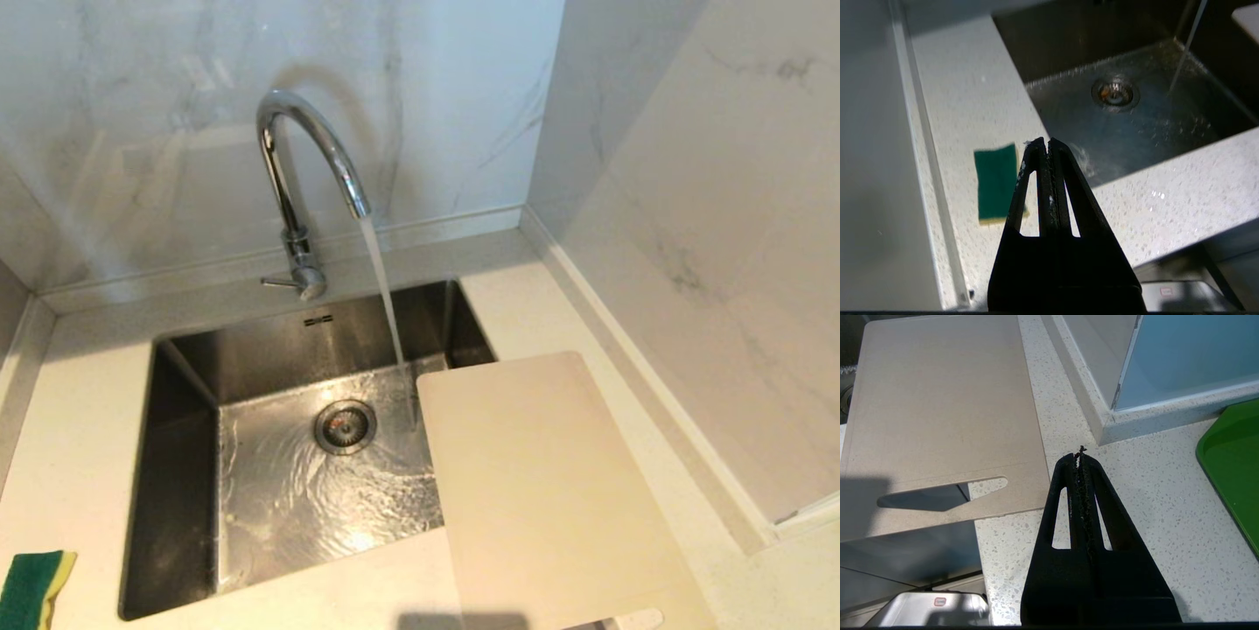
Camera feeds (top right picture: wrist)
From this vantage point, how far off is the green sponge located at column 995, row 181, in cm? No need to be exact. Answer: I'd say 35 cm.
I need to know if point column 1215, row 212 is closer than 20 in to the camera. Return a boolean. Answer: true
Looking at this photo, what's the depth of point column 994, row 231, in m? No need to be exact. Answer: I'd say 0.33 m.
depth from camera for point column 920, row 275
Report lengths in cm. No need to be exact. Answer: Point column 920, row 275 sits about 23 cm away.
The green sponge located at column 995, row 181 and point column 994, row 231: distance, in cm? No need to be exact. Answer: Straight line: 6 cm.
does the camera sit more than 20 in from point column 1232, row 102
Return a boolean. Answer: true
